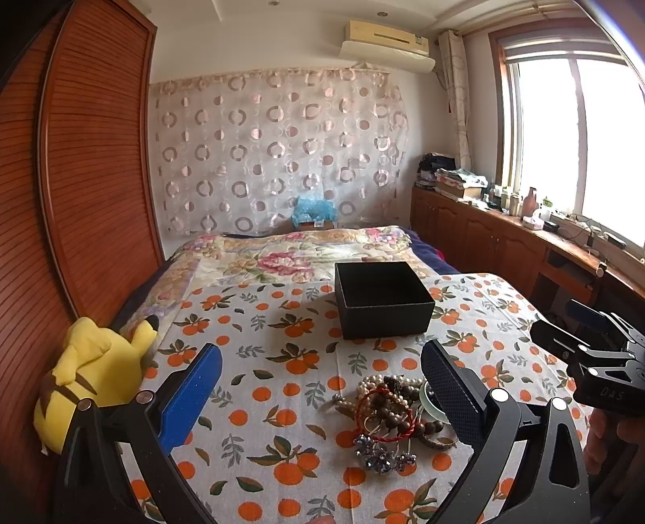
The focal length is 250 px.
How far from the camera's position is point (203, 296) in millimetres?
425

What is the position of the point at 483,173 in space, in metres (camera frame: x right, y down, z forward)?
(1.412, -0.881, 1.711)

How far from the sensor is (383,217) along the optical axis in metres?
2.282

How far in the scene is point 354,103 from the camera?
70.03 inches

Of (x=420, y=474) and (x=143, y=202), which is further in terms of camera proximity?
(x=143, y=202)

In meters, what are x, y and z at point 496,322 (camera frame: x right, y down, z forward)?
(0.303, 0.083, 0.348)

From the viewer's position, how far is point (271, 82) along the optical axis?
5.196ft

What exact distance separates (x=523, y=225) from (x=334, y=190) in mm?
1580

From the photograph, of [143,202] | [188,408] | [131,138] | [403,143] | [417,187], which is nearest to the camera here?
[188,408]

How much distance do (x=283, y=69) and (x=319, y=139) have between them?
2.412 feet

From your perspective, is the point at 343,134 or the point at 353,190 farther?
the point at 353,190

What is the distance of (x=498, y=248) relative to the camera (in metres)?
1.294

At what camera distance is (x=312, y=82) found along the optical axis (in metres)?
1.644

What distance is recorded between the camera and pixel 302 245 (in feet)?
4.621

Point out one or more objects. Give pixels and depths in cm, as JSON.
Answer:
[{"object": "open black box", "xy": [383, 298], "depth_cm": 40.6}]

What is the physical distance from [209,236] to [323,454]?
1474 mm

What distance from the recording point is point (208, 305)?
400 mm

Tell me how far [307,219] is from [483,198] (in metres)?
1.480
